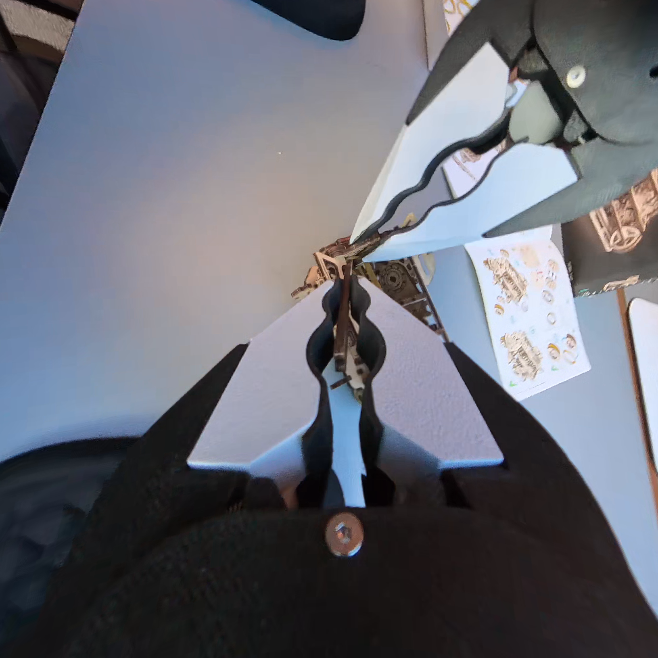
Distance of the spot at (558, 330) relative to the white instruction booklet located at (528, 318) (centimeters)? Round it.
roughly 5 centimeters
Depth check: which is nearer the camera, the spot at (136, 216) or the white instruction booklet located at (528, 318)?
the spot at (136, 216)
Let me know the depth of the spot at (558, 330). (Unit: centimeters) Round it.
roughly 33 centimeters
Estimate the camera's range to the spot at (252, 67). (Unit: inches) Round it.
roughly 10 inches
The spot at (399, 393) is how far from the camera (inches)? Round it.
roughly 3 inches
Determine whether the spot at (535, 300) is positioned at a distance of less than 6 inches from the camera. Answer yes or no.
no
